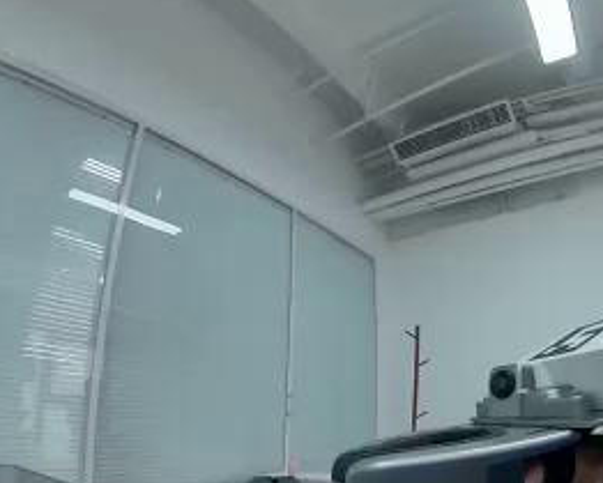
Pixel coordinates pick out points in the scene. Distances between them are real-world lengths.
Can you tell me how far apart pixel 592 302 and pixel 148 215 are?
8.966 ft

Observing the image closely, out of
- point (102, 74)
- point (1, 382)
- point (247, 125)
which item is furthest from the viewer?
point (247, 125)

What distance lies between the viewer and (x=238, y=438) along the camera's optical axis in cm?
147.1

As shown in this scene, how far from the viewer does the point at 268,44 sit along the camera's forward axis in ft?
7.985

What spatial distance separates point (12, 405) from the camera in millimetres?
845

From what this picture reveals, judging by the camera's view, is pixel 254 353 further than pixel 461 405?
No

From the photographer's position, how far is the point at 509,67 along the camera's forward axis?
228.3 centimetres

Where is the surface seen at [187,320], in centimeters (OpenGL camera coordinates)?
(-50.7, -34.5, -146.2)

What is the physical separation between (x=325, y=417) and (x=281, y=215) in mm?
1293

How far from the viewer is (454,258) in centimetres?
265.0

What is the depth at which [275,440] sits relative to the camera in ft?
5.361

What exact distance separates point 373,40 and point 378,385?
2.469 metres

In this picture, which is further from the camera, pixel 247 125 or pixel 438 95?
pixel 438 95

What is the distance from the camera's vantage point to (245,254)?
1.841m

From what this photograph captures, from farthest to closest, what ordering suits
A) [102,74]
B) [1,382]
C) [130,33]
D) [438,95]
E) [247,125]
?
[438,95] > [247,125] > [130,33] > [102,74] > [1,382]

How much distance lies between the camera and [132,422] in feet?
3.715

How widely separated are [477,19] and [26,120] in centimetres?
251.5

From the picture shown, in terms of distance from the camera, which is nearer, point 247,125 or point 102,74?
point 102,74

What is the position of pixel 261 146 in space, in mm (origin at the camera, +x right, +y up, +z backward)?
(-245, 602, -2179)

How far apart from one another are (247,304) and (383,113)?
1.700 metres

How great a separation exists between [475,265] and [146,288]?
229.5 cm

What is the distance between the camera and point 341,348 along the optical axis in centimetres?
227.4

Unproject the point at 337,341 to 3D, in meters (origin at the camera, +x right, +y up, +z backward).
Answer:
(0.246, -0.665, -2.256)
